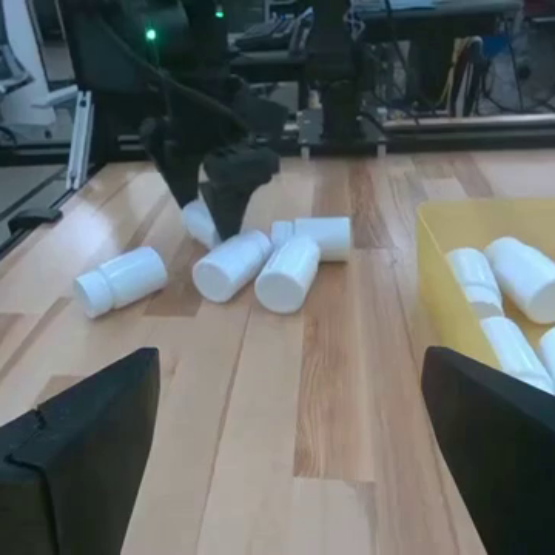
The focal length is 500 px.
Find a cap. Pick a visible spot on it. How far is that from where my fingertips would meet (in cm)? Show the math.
Where the fingertips would meet: pixel (294, 365), depth ≈ 10.9 cm
Cap: pixel (94, 293), depth ≈ 39.5 cm
Ahead = object depth - fingertip depth = 39.5 - 10.9 = 28.6 cm
Right of the fingertips ≈ -13.0 cm
Down from the fingertips ≈ -0.8 cm
Straight-line distance = √(ahead² + right² + down²) = √(28.6² + (-13.0)² + (-0.8)²) = 31.4 cm
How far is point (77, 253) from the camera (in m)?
0.51
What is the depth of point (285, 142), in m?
0.74
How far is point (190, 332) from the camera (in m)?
0.39
